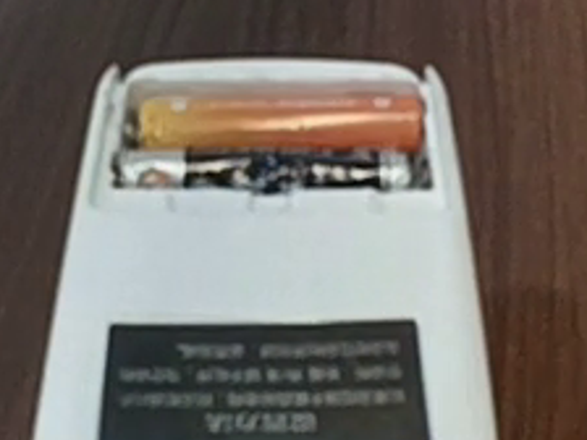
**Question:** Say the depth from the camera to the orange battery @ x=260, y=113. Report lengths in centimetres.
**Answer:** 13.2cm

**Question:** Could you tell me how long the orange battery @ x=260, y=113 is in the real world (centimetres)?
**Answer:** 4.3cm

